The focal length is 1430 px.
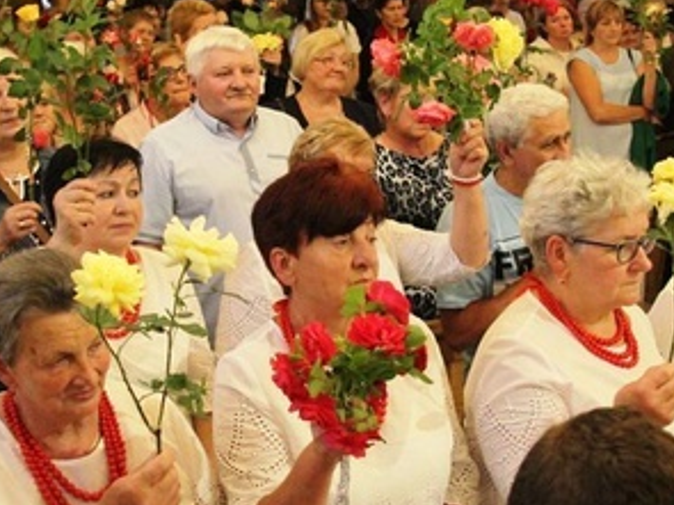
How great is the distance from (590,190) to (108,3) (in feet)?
7.76

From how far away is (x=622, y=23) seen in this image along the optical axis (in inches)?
260

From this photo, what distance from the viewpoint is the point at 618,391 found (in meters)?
2.46

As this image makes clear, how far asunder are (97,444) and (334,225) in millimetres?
555

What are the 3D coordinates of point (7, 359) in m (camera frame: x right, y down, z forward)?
(-0.50, 0.16, 2.16)

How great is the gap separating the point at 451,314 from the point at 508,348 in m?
0.89

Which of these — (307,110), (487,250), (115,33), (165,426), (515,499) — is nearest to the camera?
(515,499)

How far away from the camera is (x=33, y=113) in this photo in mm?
3691

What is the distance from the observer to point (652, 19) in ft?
21.6

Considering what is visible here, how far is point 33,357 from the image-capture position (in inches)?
83.8

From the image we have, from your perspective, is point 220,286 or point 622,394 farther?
point 220,286

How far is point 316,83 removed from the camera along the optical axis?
14.8 ft

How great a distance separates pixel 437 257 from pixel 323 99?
4.76ft

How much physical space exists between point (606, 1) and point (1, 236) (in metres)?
4.11

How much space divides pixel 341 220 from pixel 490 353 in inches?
15.9

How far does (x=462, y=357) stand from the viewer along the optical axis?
3.58 m

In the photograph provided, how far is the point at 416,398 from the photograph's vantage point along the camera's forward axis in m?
2.48

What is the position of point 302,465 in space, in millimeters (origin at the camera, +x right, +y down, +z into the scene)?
(-49, 301, 2015)

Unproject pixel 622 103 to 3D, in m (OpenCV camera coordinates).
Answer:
(1.30, -0.67, 6.58)

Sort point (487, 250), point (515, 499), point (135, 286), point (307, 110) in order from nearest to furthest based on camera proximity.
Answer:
point (515, 499) → point (135, 286) → point (487, 250) → point (307, 110)

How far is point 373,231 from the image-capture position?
2481mm

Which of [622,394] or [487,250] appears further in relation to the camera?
[487,250]

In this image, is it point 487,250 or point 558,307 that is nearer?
point 558,307
